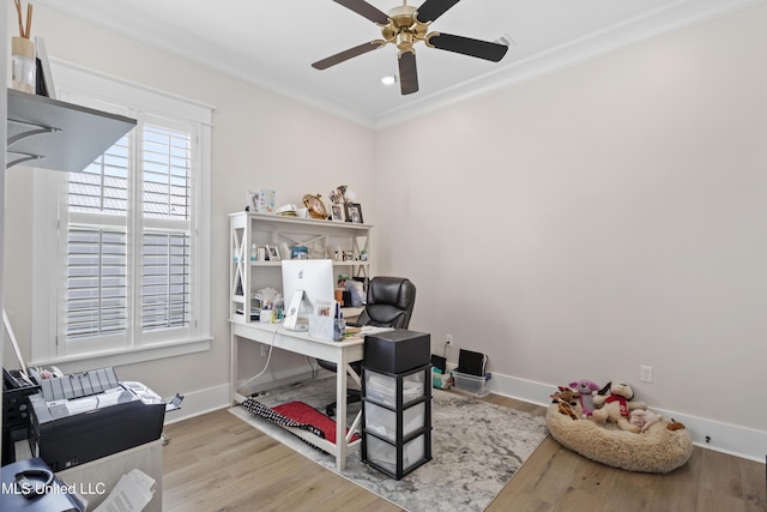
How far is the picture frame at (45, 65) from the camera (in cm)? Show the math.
Edge pixels: (36, 36), (50, 98)
Real size: about 20.1 cm
Size in pixels = sqrt((50 - 36)^2 + (98 - 36)^2) = 64 px
Focal length: about 400 px
Depth = focal length * real size / size in pixels = 400 * 20.1 / 64 = 125.6 cm
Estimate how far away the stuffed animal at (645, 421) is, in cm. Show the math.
Edge pixels: (628, 418), (661, 418)
Real size: about 21.4 cm
Size in pixels = 661 - 628 = 33 px
Depth = focal length * real size / size in pixels = 400 * 21.4 / 33 = 259.4 cm
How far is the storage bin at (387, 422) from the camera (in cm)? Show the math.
Edge pixels: (364, 423), (424, 423)
Real size: about 34.5 cm
Size in pixels = 424 - 364 = 60 px
Depth = focal length * real size / size in pixels = 400 * 34.5 / 60 = 230.0 cm
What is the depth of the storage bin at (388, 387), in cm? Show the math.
Edge pixels: (364, 390), (424, 390)
Real size: about 34.2 cm
Size in pixels = 424 - 364 = 60 px
Depth = focal length * real size / size in pixels = 400 * 34.2 / 60 = 228.0 cm
